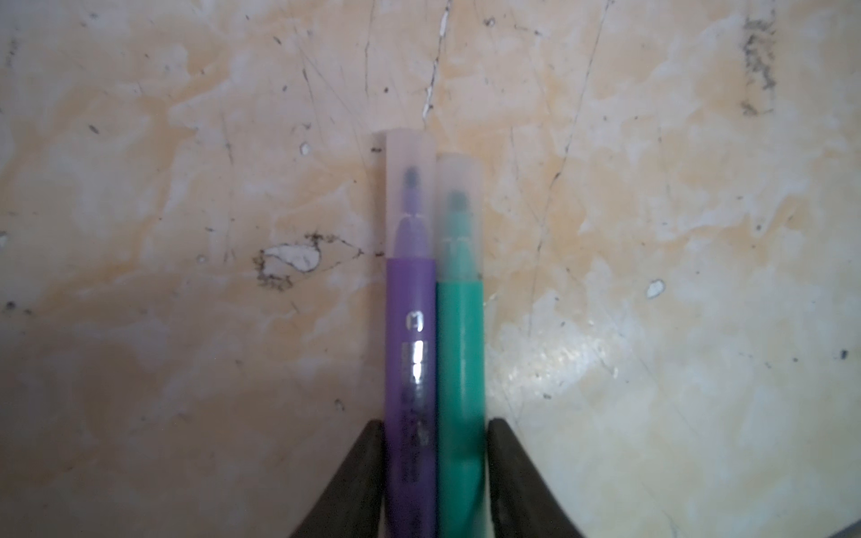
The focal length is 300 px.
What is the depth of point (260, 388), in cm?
9.4
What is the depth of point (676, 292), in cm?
11.0
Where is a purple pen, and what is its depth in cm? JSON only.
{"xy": [417, 518], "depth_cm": 8.3}
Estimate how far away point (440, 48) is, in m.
0.103
